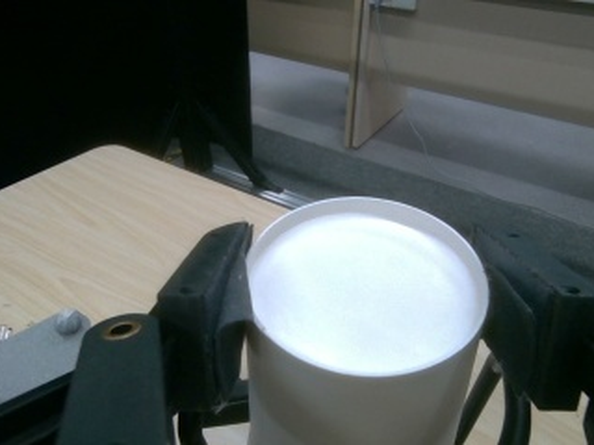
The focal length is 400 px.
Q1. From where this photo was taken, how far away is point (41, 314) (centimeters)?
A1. 29.1 centimetres.

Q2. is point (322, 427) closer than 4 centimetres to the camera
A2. No.

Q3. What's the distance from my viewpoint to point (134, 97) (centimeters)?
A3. 114.3 centimetres.

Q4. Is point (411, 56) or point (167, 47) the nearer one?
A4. Point (167, 47).

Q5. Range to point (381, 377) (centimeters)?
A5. 6.8 centimetres.

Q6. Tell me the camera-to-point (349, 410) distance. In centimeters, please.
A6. 7.1 centimetres.

